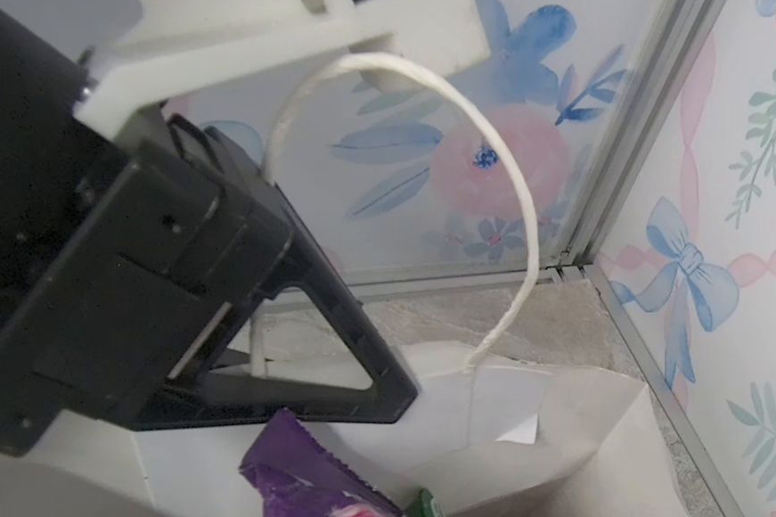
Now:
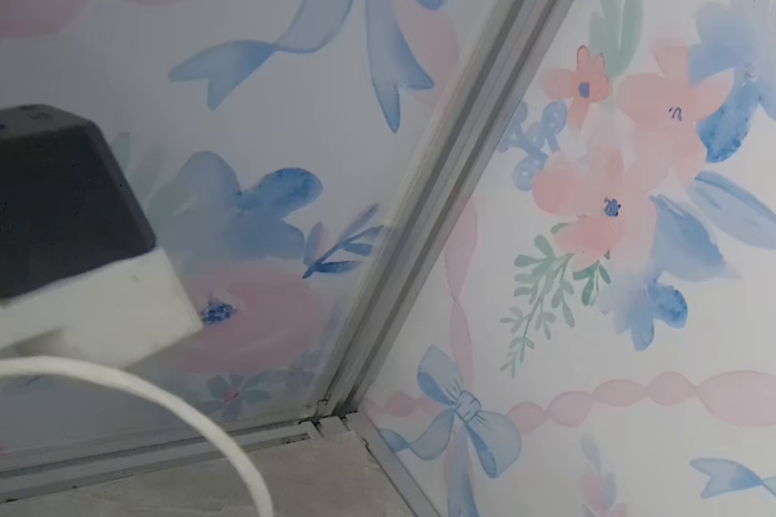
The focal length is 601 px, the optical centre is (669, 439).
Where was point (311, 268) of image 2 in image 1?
[562, 115]
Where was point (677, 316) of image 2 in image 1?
out of view
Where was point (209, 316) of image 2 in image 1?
[482, 159]
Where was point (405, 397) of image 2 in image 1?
[635, 250]
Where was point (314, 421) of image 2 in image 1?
[557, 268]
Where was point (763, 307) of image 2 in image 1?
out of view
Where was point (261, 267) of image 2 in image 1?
[522, 111]
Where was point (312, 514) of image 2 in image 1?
[554, 346]
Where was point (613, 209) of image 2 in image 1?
out of view
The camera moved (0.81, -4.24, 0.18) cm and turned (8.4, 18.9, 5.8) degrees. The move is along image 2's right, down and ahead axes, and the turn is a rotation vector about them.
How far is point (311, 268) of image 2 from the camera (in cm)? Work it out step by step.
Match in image 1: (562, 115)
Lens distortion: small, but non-square pixels can throw off triangulation
Depth ≈ 52.8 cm
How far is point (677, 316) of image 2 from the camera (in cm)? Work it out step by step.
Match in image 1: out of view, so can't triangulate
Depth ≈ 48.6 cm
